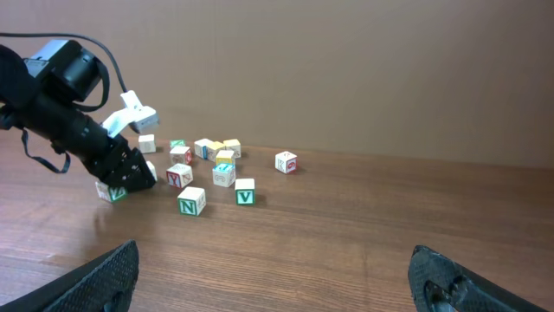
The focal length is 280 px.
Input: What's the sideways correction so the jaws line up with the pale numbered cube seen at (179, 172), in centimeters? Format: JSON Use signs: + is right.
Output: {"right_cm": -16}
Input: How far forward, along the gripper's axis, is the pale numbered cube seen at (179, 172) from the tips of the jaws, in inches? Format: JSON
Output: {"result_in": 14}
